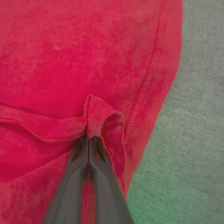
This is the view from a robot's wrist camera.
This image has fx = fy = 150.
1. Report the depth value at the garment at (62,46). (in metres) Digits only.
0.104
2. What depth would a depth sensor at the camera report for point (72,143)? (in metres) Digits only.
0.094
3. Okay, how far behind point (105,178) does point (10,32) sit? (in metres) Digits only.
0.035
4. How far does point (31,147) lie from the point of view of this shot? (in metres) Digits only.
0.090
